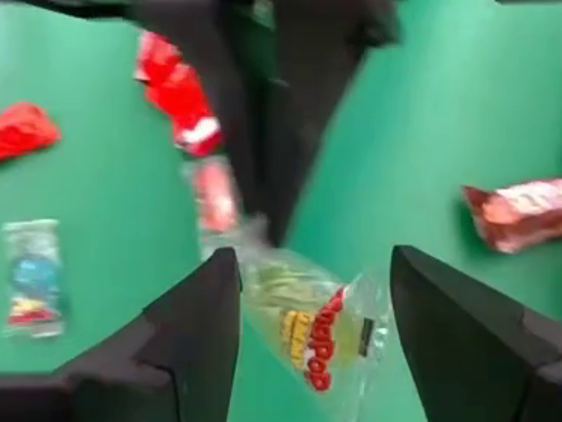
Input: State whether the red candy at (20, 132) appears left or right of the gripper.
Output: Left
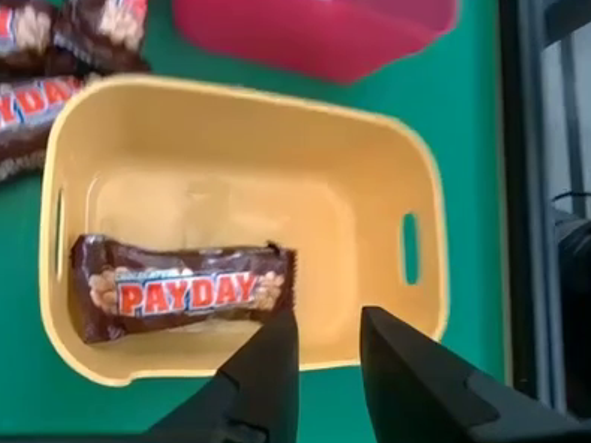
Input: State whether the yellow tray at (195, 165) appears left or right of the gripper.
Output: Left
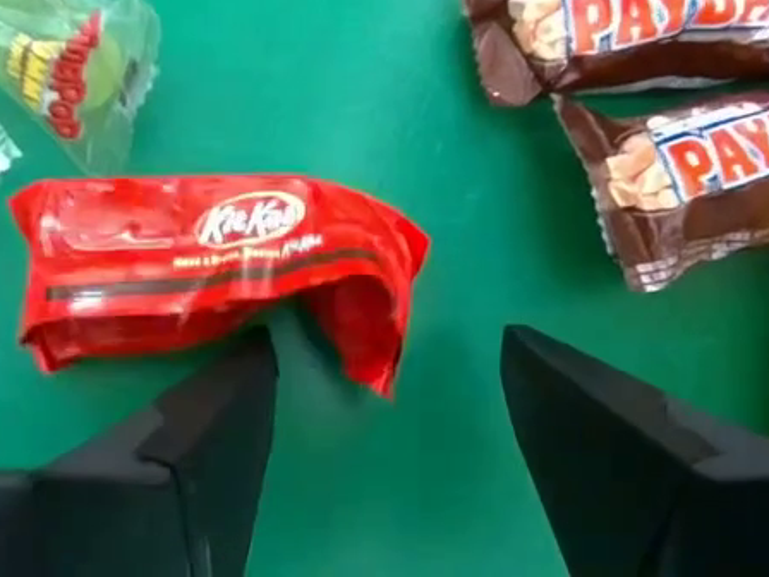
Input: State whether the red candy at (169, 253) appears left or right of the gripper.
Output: Left
